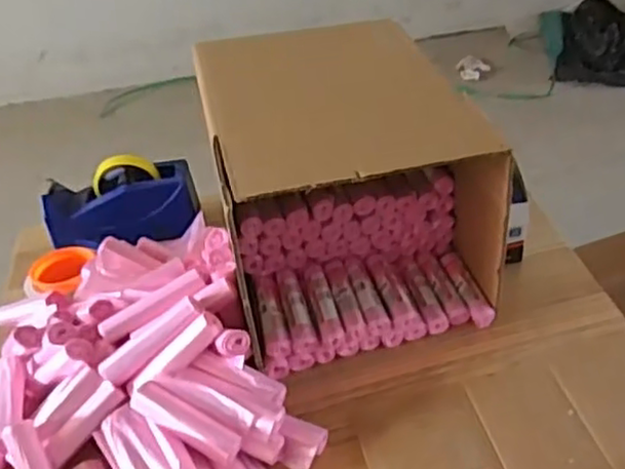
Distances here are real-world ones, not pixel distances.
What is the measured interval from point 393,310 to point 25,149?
5.751 ft

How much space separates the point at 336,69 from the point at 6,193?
5.252 ft

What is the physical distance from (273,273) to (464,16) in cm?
207.7

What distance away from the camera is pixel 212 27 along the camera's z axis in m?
2.421

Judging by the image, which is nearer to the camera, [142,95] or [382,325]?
[382,325]

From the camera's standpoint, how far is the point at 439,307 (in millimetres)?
835

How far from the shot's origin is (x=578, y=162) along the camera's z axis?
1.798 metres

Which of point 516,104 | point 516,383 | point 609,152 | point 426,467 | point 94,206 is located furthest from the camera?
point 516,104

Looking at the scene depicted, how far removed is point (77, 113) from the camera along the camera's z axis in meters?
2.301

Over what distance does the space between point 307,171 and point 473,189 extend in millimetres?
231

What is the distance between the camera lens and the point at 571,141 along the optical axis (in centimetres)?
191.4

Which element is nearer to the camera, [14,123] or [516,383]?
[516,383]

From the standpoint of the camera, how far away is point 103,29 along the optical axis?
2447 millimetres

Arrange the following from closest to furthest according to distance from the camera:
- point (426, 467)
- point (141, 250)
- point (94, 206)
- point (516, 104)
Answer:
point (426, 467)
point (141, 250)
point (94, 206)
point (516, 104)

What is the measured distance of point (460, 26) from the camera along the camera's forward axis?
2641mm

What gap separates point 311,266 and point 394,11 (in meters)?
1.934

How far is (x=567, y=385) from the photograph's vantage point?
0.744m

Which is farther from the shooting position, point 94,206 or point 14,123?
point 14,123

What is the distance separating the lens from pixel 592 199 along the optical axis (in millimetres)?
1651

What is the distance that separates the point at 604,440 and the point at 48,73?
2282 millimetres

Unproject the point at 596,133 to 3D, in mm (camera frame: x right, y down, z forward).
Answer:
(832, -296, 1905)

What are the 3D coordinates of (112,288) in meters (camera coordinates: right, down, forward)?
(-0.222, 0.061, 0.809)

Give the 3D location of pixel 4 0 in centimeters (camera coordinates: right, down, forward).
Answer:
(-100.4, -77.4, 242.8)
